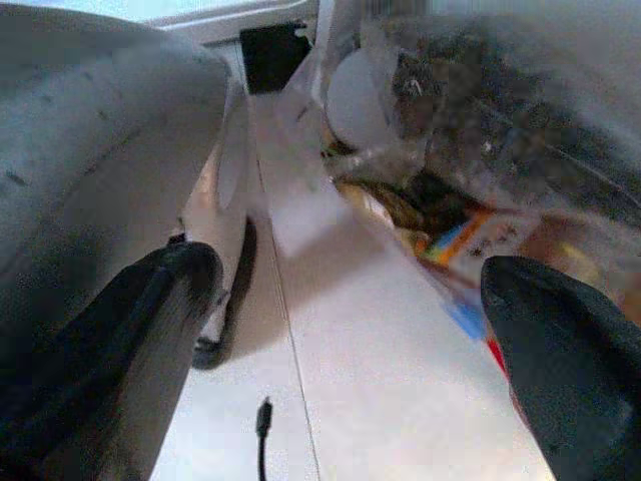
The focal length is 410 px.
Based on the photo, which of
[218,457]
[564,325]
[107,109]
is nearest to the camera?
[564,325]

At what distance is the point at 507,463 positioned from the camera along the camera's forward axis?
574mm

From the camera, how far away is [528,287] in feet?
0.27

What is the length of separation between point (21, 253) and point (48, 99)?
0.03 metres

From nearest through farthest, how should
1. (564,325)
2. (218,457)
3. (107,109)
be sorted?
(564,325) < (107,109) < (218,457)

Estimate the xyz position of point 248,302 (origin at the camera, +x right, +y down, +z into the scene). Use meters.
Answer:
(-0.096, 0.089, 0.547)

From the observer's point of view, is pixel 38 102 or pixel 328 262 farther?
pixel 328 262

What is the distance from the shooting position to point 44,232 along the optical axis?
77 mm

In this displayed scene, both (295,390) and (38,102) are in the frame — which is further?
(295,390)

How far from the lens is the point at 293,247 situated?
56.0 centimetres

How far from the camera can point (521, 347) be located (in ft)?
0.28

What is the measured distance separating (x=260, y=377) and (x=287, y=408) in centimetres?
5.7

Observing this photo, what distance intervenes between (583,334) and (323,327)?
1.669 ft

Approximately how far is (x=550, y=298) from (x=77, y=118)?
104 mm

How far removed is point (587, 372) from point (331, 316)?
0.51m

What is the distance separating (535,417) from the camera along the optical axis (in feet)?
0.26

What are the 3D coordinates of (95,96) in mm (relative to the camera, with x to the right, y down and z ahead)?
(-53, -33, 95)

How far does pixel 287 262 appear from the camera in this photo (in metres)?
0.56

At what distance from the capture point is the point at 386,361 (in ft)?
1.85

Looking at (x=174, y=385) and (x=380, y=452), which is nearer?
(x=174, y=385)

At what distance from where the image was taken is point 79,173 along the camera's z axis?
0.09 m

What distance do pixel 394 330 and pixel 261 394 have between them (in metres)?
0.20

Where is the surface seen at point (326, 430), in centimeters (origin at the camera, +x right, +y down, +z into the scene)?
(0.8, 26.7, 55.7)
